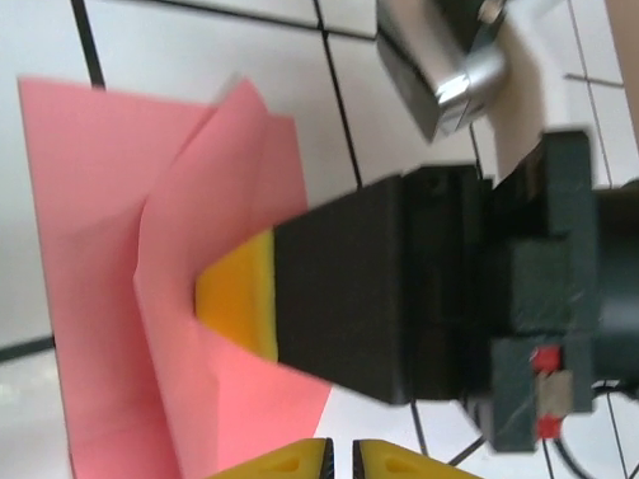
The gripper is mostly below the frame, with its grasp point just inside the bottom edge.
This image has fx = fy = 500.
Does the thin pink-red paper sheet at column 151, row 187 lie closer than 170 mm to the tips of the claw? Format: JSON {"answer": true}
